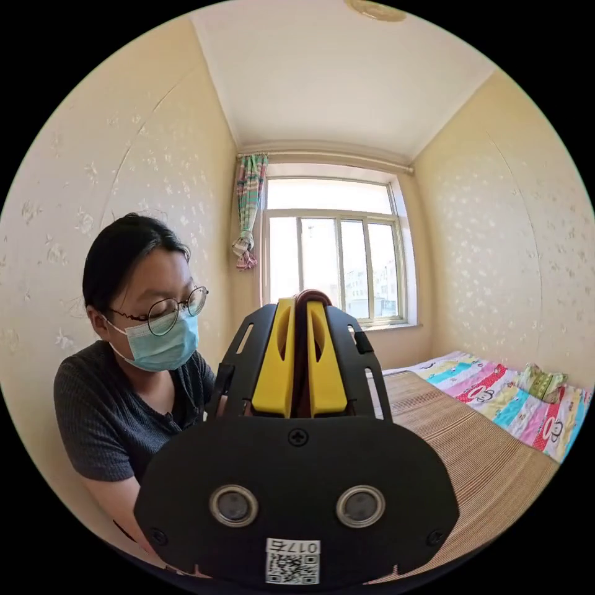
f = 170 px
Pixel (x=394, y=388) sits 98cm from the camera.
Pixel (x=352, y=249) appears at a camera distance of 189cm.
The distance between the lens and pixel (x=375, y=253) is 190cm.
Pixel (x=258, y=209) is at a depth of 171cm.
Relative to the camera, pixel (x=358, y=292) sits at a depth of 186cm.
